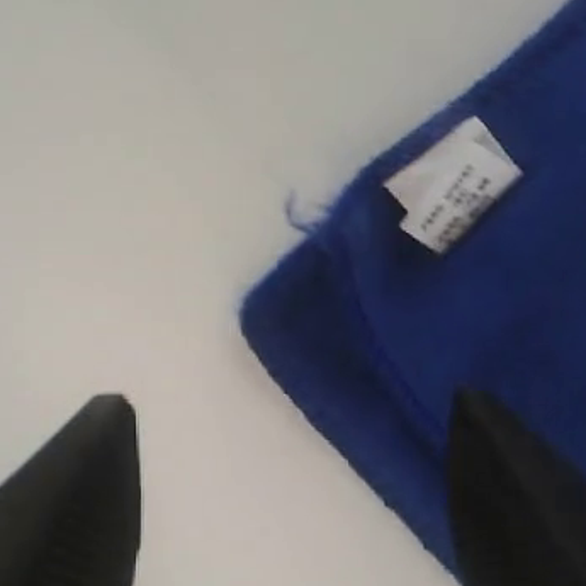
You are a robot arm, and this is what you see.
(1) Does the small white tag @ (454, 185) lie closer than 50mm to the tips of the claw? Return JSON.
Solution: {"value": false}
